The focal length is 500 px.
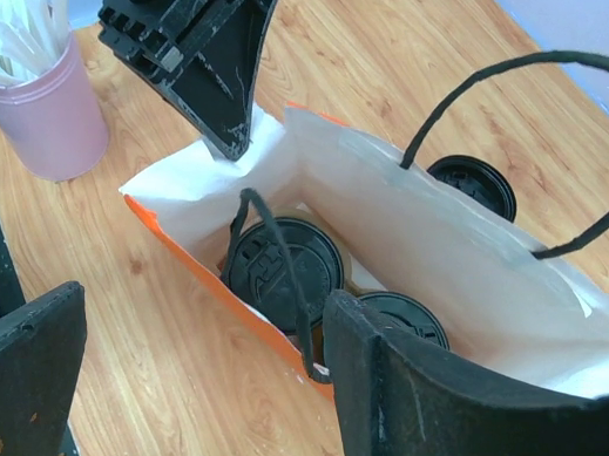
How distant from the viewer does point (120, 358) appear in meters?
0.462

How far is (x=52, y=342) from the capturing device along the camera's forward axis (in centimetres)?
11.2

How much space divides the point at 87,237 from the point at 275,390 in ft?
0.821

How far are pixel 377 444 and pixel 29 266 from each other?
1.598 ft

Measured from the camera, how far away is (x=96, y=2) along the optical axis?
68.3cm

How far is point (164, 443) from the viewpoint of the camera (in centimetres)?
43.8

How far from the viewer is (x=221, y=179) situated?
298 millimetres

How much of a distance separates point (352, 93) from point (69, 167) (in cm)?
34.9

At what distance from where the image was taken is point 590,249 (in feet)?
1.943

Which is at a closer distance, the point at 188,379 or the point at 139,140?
the point at 188,379

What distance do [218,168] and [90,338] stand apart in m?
0.273

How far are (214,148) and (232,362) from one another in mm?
261

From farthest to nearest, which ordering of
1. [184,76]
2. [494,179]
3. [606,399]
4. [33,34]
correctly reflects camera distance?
[494,179], [33,34], [184,76], [606,399]

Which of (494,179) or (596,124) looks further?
(596,124)

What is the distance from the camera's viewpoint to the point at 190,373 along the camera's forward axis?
1.533ft

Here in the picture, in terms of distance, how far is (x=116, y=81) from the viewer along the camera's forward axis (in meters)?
0.598

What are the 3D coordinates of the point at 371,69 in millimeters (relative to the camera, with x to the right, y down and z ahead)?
(82, -200, 660)

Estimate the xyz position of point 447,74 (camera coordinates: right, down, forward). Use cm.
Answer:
(17.7, -19.4, 67.3)

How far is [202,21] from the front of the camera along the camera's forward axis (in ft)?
0.717

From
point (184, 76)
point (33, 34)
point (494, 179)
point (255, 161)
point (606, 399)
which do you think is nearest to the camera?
point (606, 399)

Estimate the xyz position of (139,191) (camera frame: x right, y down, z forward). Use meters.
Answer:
(-0.091, -0.020, 0.267)

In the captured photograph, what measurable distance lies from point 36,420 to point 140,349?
0.387 meters

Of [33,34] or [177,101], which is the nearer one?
[177,101]
